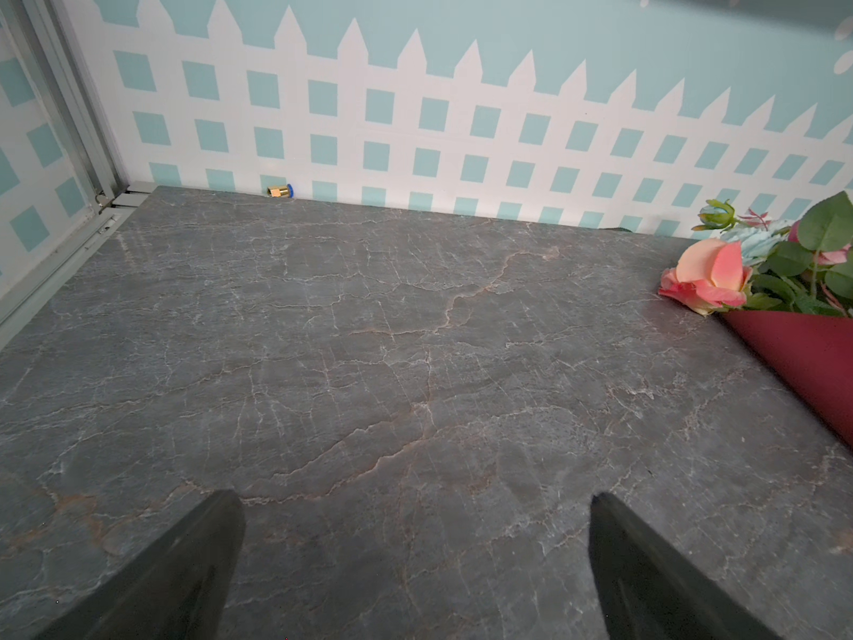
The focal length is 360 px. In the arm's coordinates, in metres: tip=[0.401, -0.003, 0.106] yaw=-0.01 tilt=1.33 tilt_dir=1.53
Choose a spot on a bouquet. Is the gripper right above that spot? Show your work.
Bouquet: pixel (818, 303)
Where the gripper would land: (380, 614)
Offset right in the image ≈ 0.355 m
Offset up in the image ≈ 0.192 m
Image right, in the arm's axes = (cos(yaw), sin(yaw)) = (cos(-0.01), sin(-0.01)) = (1.000, -0.010)
Image up, in the arm's axes = (-sin(yaw), cos(yaw)) = (0.010, 1.000)
Move = offset right × image right + offset up × image up = 0.355 × (1.000, -0.010) + 0.192 × (0.010, 1.000) = (0.357, 0.188) m
Target = tip + move = (0.401, -0.003) + (0.357, 0.188) = (0.758, 0.185) m
Distance to move = √(0.357² + 0.188²) = 0.403 m
Lined up (within 0.02 m)? 0.403 ≥ 0.02, so no
